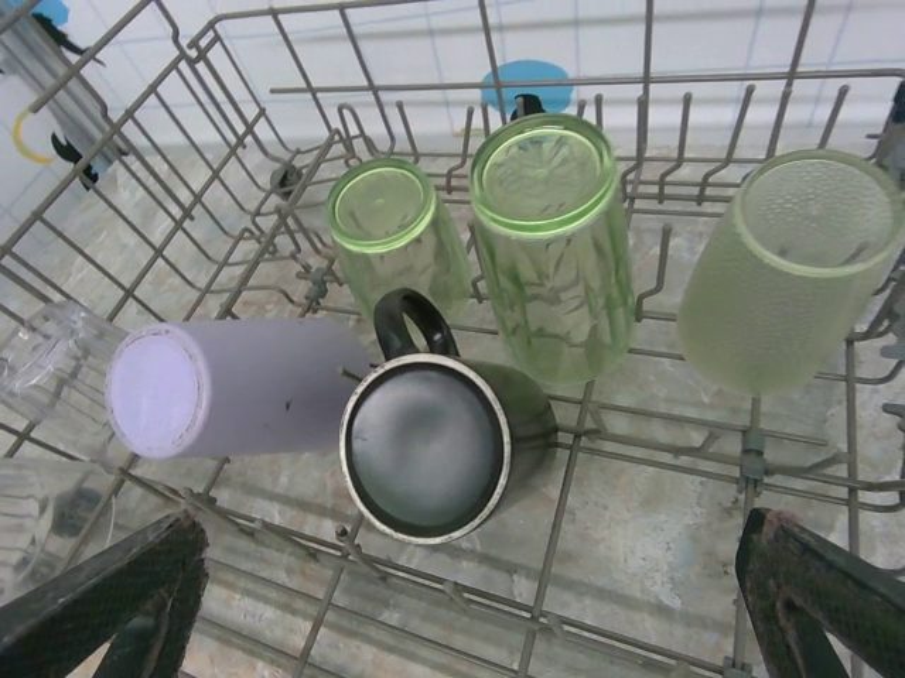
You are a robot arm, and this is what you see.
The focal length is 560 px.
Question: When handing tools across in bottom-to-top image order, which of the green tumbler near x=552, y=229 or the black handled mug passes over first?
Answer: the black handled mug

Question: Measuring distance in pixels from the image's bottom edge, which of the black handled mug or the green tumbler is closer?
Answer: the black handled mug

